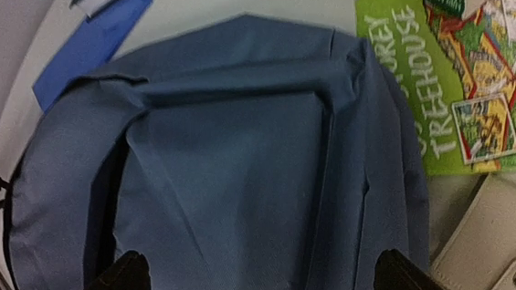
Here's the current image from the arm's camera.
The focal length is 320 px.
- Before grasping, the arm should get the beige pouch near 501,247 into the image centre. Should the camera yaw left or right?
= right
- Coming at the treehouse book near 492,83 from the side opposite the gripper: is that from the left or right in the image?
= right
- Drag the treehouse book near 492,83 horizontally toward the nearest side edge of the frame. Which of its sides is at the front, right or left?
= right
